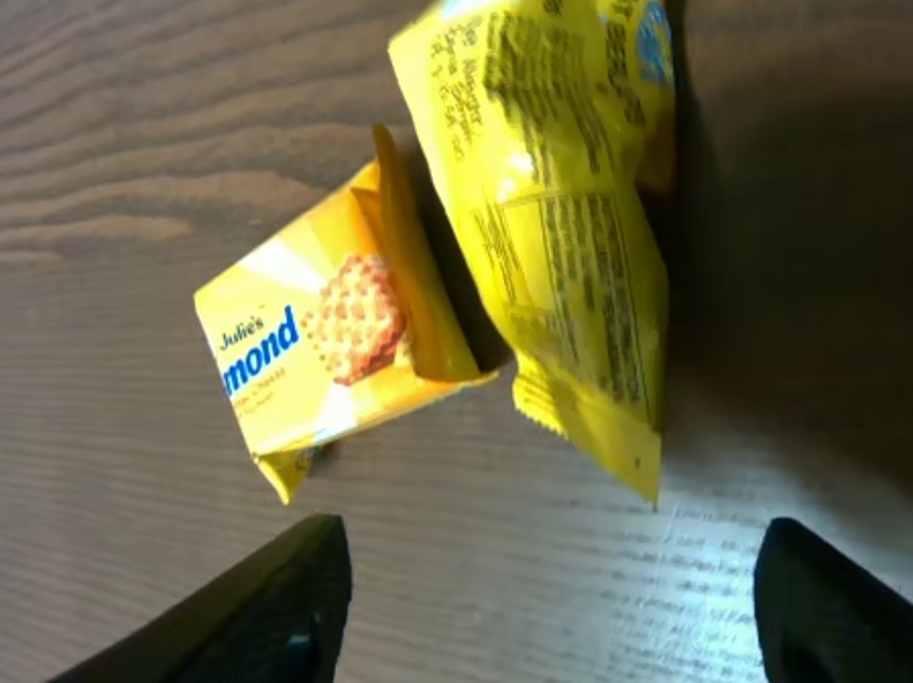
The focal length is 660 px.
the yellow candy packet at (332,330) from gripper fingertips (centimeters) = 7.4
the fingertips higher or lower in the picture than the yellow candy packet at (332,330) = lower
